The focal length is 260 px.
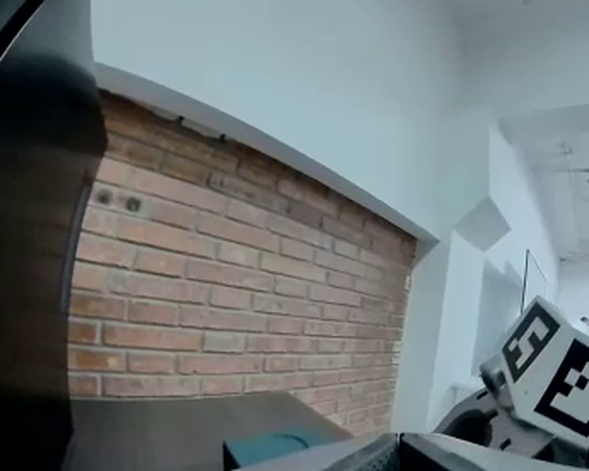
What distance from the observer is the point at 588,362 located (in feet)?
0.218

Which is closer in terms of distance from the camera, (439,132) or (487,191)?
(487,191)

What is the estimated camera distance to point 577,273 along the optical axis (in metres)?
2.898

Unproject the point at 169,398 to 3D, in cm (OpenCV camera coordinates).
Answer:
(-34.5, 37.7, 59.2)

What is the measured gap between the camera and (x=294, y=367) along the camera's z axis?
0.770 metres

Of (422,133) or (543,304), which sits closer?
(543,304)

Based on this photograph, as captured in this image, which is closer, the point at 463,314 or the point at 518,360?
the point at 518,360

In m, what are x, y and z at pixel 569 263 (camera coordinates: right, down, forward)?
(5.080, 0.183, 3.101)

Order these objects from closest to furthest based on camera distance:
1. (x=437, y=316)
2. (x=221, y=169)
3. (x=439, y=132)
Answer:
(x=221, y=169) → (x=437, y=316) → (x=439, y=132)

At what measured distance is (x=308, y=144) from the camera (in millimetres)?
739

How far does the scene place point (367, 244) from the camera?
994mm

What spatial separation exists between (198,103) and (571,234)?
5.385m

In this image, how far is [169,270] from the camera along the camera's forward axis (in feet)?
2.165

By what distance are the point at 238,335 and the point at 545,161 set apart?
137.88 inches

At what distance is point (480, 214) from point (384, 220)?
0.457 m

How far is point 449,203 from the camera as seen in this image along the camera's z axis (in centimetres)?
105.7

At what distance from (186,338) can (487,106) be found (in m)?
1.621

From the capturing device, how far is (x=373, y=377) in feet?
3.023

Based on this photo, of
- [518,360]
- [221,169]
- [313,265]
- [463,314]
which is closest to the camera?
[518,360]

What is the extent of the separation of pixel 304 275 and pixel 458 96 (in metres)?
1.389

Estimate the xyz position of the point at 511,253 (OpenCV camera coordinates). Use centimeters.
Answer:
(175.8, 5.2, 165.8)

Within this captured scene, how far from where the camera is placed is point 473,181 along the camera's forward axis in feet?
3.256

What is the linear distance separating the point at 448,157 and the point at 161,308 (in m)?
1.307
